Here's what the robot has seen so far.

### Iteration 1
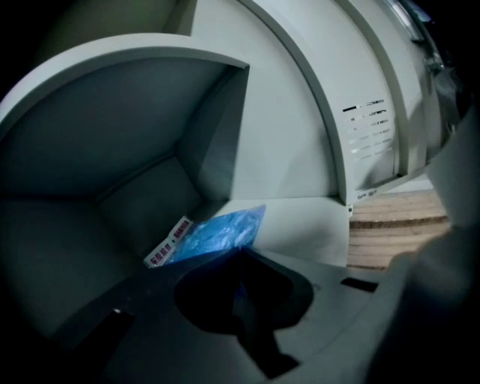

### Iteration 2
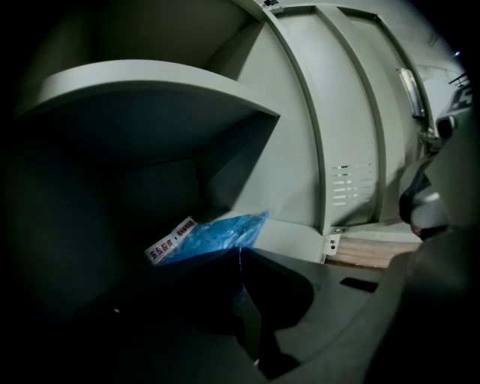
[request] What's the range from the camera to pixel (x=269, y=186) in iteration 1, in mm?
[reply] About 195 mm.
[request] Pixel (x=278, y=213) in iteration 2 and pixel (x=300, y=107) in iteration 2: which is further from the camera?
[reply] Pixel (x=278, y=213) in iteration 2, it's more distant.
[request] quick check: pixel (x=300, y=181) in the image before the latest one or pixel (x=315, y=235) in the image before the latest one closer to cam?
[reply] Pixel (x=315, y=235) in the image before the latest one is closest.
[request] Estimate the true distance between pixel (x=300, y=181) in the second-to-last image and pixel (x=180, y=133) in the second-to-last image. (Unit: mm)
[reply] It comes to 281 mm.
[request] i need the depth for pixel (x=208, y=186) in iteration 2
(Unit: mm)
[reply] Approximately 390 mm.
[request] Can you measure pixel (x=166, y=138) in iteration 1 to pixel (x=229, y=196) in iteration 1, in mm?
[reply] 208 mm
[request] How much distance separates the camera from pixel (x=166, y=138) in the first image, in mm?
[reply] It's about 219 mm away.
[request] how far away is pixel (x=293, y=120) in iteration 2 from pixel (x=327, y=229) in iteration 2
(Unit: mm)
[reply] Close to 175 mm.
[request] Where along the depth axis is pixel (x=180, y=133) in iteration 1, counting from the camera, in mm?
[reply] Close to 240 mm.
